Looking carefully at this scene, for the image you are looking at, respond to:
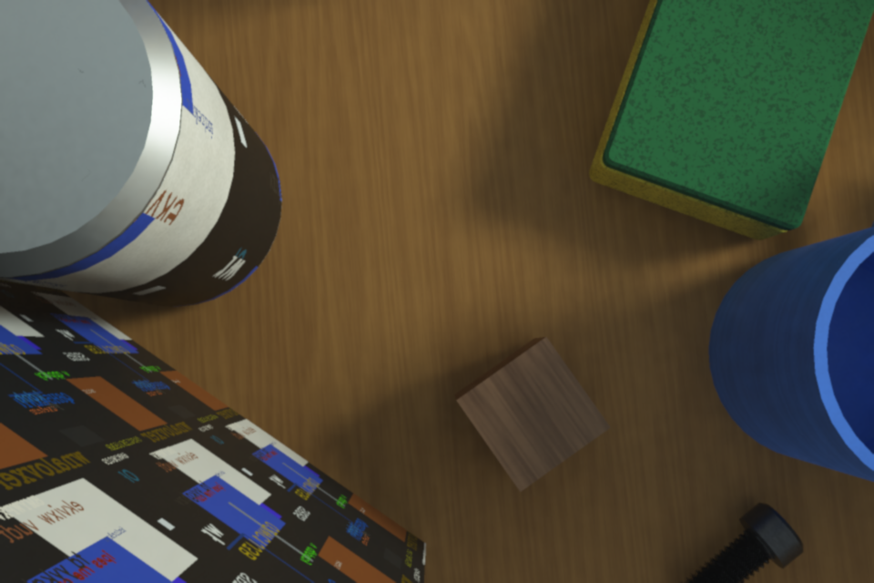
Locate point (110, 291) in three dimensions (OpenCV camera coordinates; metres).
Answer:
(-0.077, 0.000, 0.214)

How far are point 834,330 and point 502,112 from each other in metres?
0.12

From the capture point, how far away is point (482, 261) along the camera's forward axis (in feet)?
0.95

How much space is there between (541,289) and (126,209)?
0.495 feet

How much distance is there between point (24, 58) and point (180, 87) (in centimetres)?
2.9

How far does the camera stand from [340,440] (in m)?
0.28

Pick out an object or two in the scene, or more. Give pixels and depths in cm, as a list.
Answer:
- block [532,412]: 25.5 cm

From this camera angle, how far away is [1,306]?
0.22 m

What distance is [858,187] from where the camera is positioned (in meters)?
0.29

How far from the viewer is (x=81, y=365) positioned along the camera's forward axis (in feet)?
0.72

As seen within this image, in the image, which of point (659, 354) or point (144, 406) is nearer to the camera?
point (144, 406)

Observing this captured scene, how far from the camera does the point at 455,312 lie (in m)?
0.29

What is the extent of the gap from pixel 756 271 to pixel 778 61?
0.06 metres

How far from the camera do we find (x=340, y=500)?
262 millimetres

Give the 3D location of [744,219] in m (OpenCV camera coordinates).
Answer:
(0.092, -0.021, 0.269)

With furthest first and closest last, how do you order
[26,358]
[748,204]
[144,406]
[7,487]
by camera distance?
[748,204] → [144,406] → [26,358] → [7,487]

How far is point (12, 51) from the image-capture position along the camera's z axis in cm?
16.9

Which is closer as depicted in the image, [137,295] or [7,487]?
[7,487]
